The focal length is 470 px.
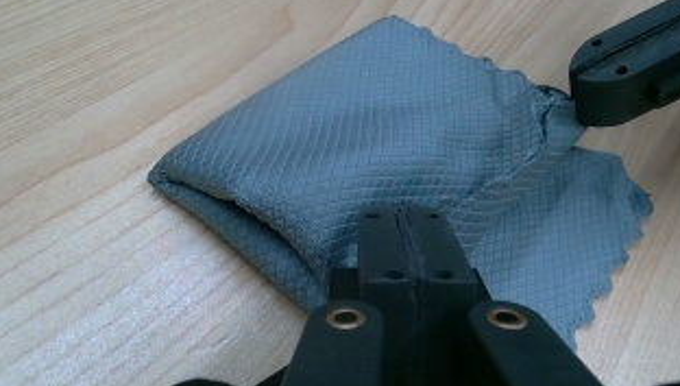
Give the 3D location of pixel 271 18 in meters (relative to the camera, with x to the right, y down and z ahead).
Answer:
(-0.028, -0.072, 0.199)

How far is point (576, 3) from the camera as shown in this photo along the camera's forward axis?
0.25 meters

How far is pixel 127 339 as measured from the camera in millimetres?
116

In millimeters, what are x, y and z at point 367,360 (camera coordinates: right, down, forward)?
(4, 22, 62)

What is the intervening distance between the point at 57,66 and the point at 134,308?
3.73 inches

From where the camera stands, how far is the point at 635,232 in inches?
6.48

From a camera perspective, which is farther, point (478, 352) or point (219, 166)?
point (219, 166)

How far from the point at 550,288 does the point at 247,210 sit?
0.298 feet

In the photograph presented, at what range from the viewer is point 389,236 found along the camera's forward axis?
0.09m

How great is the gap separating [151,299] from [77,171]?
0.159 feet

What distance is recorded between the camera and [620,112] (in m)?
0.14

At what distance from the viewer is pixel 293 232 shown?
0.345 ft

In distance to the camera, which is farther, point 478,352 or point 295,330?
point 295,330

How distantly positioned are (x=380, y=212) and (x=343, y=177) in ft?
0.06

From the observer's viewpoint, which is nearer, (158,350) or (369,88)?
(158,350)

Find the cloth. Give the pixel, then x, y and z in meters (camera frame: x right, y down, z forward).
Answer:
(369,140), at (0.008, -0.014, 0.133)

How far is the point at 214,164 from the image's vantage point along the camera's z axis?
116 mm

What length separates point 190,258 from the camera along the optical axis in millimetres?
131
